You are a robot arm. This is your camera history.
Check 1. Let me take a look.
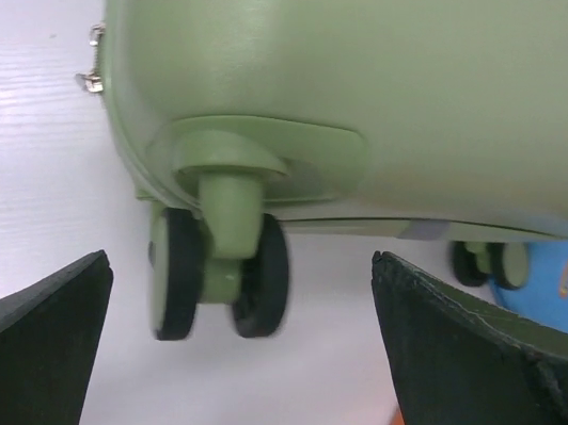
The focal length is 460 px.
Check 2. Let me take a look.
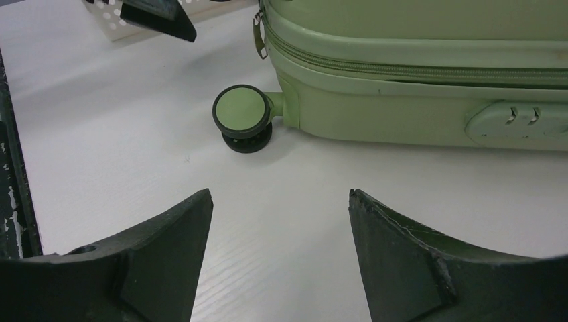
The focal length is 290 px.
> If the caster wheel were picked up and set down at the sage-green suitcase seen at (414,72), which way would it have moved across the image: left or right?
right
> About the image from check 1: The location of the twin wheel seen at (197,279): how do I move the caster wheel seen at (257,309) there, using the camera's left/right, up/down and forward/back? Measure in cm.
2.2 cm to the left; 1.3 cm up; 0.9 cm back
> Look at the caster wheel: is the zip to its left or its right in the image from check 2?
right
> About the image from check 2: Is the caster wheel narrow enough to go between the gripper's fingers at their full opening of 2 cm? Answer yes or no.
no
